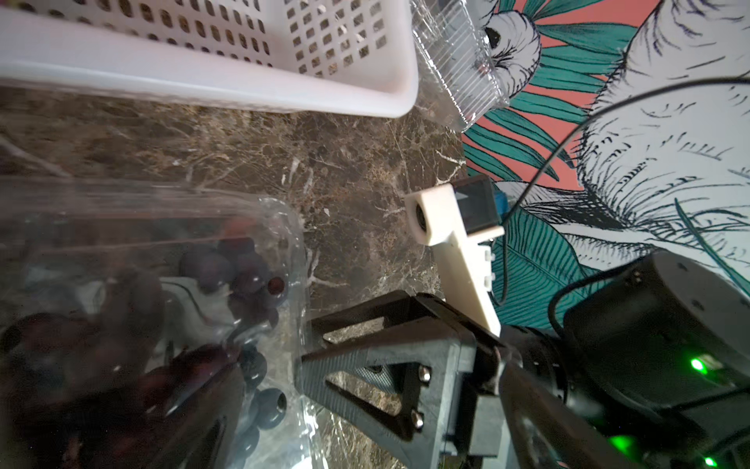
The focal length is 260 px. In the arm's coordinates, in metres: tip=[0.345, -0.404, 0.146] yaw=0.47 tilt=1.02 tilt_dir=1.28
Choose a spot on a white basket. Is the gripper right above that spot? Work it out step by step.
White basket: pixel (272, 46)
Going straight down, the gripper lands at: (229, 334)
Gap right in the image: about 0.008 m
Gap up in the image: about 0.209 m
Image right, in the arm's axes = (cos(yaw), sin(yaw)) = (cos(0.47), sin(0.47)) = (0.892, 0.453)
Image up, in the arm's axes = (-sin(yaw), cos(yaw)) = (-0.453, 0.892)
Move = gap right * image right + gap up * image up = 0.008 * (0.892, 0.453) + 0.209 * (-0.453, 0.892) = (-0.088, 0.190) m
New position = tip + move = (0.345, -0.404) + (-0.088, 0.190) = (0.257, -0.214) m
Distance to move = sqrt((-0.088)^2 + 0.190^2) = 0.209 m
Lined up (within 0.02 m)? 0.209 >= 0.02, so no
